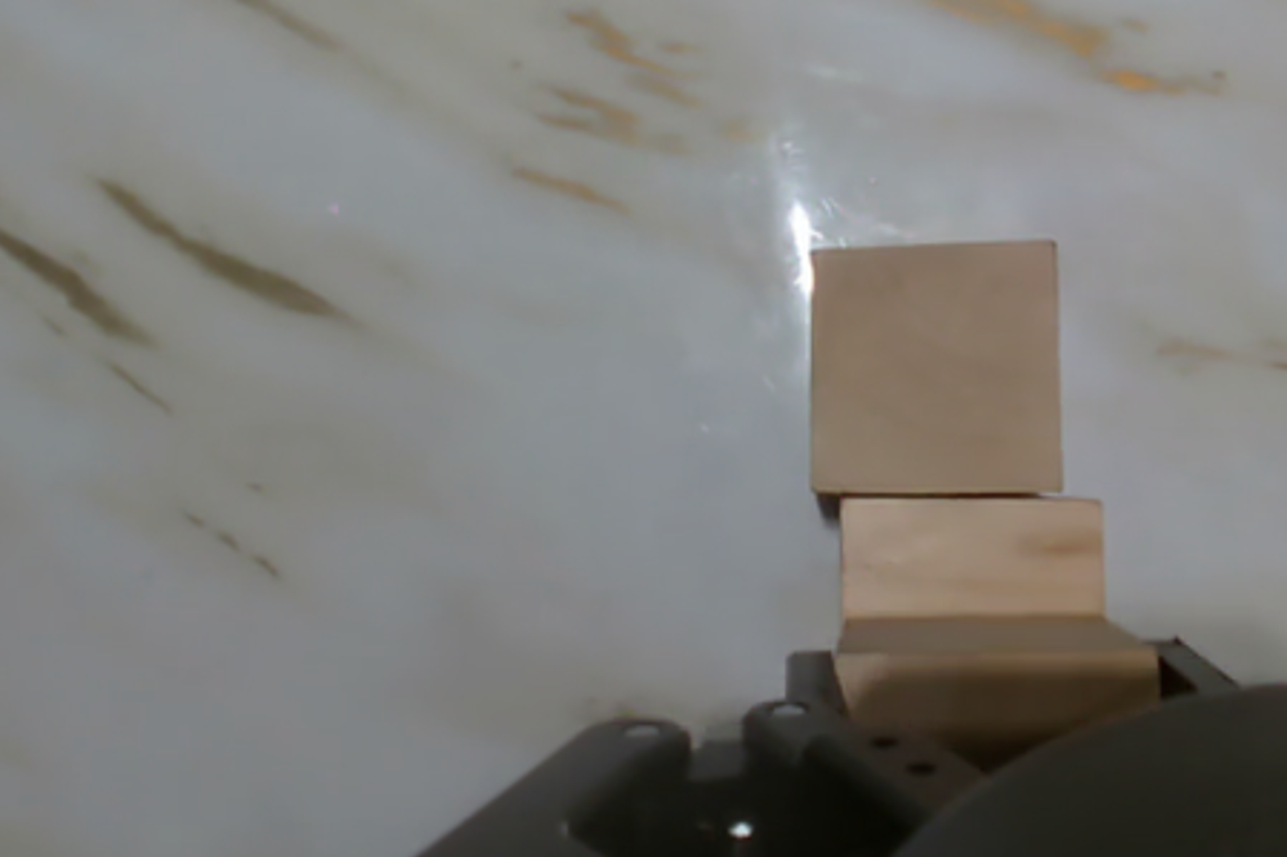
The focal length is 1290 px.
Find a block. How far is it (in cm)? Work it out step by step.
Position in the image: (938, 388)
Opposite edges: (930, 247), (937, 493)
Apparent size = sqrt((937 - 930)^2 + (493 - 247)^2) = 246 px
Physical size: about 4.8 cm
Distance from the camera = focal length * physical size / apparent size = 1290 * 4.8 / 246 = 25.2 cm
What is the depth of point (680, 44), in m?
0.309
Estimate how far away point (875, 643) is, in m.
0.219
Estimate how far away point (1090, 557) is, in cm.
24.4
